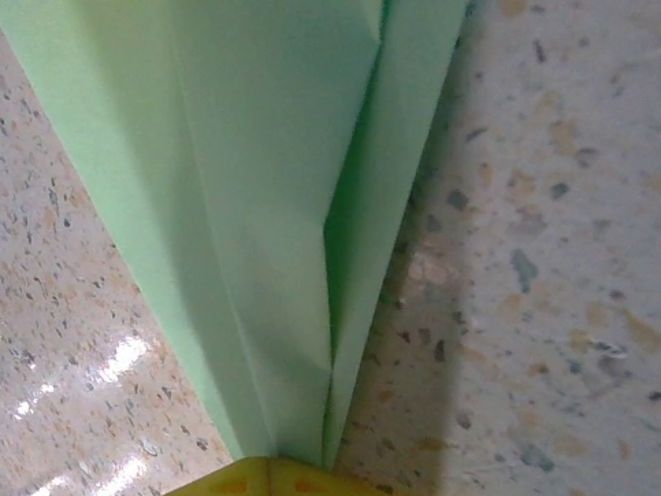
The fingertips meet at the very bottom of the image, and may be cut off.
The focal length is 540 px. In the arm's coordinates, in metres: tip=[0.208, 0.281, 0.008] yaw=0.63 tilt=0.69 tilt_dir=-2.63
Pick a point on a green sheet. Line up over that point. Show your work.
Green sheet: pixel (240, 100)
Spot straight below the gripper: (279, 481)
Gap right in the picture: about -0.001 m
Gap up in the picture: about 0.064 m
Picture right, in the arm's axes = (cos(yaw), sin(yaw)) = (cos(0.63), sin(0.63)) = (0.808, 0.589)
Picture up, in the arm's axes = (-sin(yaw), cos(yaw)) = (-0.589, 0.808)
Move = gap right * picture right + gap up * picture up = -0.001 * (0.808, 0.589) + 0.064 * (-0.589, 0.808) = (-0.039, 0.051) m
Target = tip + move = (0.208, 0.281) + (-0.039, 0.051) = (0.169, 0.332) m
Length of the move = sqrt((-0.039)^2 + 0.051^2) = 0.064 m
Already lined up (within 0.02 m)? 0.064 >= 0.02, so no
